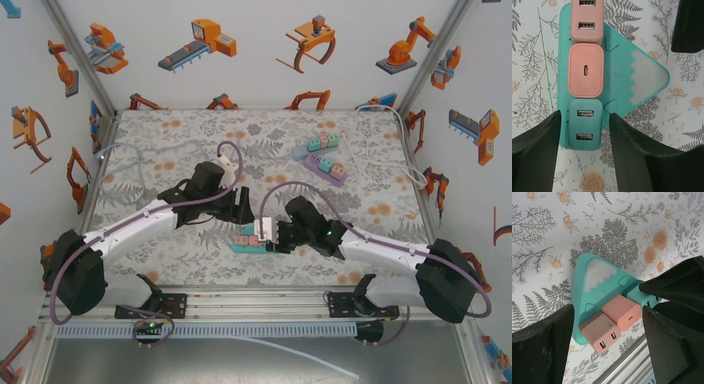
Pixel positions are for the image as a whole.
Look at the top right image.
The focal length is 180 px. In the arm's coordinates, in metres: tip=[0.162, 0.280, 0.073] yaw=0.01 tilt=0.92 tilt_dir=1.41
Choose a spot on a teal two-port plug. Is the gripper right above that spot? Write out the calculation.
Teal two-port plug: pixel (585, 123)
Spot straight below the gripper: (584, 116)
Error right in the image ≈ -0.002 m
Error up in the image ≈ -0.004 m
Image right, in the arm's axes = (cos(yaw), sin(yaw)) = (cos(0.01), sin(0.01)) = (1.000, 0.010)
Image up, in the arm's axes = (-sin(yaw), cos(yaw)) = (-0.010, 1.000)
Move = error right * image right + error up * image up = -0.002 * (1.000, 0.010) + (-0.004) * (-0.010, 1.000) = (-0.002, -0.004) m
New position = tip + move = (0.162, 0.280) + (-0.002, -0.004) = (0.160, 0.276) m
Distance to move = sqrt((-0.002)^2 + (-0.004)^2) = 0.004 m
Lined up (within 0.02 m)? 0.004 < 0.02, so yes
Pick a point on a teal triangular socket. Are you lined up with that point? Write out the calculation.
Teal triangular socket: pixel (644, 76)
Spot straight below the gripper: (584, 116)
Error right in the image ≈ 0.067 m
Error up in the image ≈ 0.038 m
Image right, in the arm's axes = (cos(yaw), sin(yaw)) = (cos(0.01), sin(0.01)) = (1.000, 0.010)
Image up, in the arm's axes = (-sin(yaw), cos(yaw)) = (-0.010, 1.000)
Move = error right * image right + error up * image up = 0.067 * (1.000, 0.010) + 0.038 * (-0.010, 1.000) = (0.067, 0.039) m
New position = tip + move = (0.162, 0.280) + (0.067, 0.039) = (0.229, 0.319) m
Distance to move = sqrt(0.067^2 + 0.039^2) = 0.078 m
Lined up (within 0.02 m)? 0.078 >= 0.02, so no
